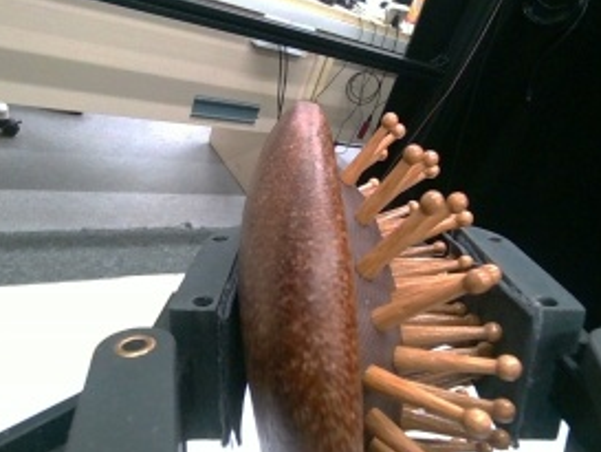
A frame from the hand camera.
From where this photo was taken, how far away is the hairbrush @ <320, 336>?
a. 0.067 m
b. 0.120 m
a. 0.067 m
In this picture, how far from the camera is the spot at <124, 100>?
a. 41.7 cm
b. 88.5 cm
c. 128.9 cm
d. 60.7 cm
c. 128.9 cm
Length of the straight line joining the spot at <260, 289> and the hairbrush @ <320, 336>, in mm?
14 mm
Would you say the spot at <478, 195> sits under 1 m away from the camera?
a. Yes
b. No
b. No
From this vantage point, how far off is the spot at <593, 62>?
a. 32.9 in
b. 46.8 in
b. 46.8 in
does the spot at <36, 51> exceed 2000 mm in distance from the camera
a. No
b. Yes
a. No
